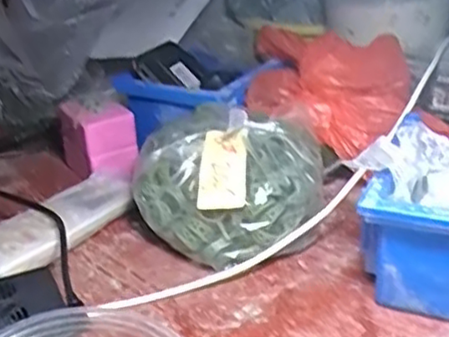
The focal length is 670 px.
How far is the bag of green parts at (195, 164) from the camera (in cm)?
49.8
